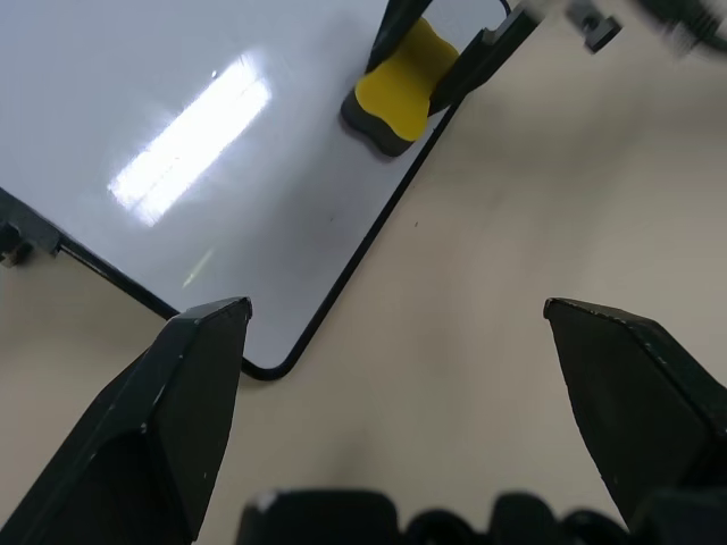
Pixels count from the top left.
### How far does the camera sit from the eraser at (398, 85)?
Around 191 millimeters.

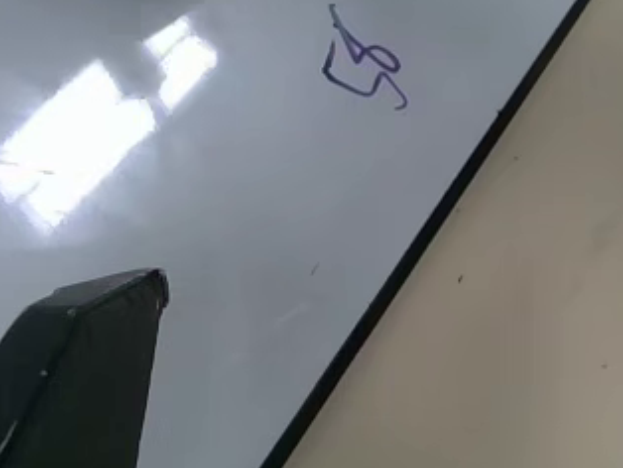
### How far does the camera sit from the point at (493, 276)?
Around 203 millimeters.

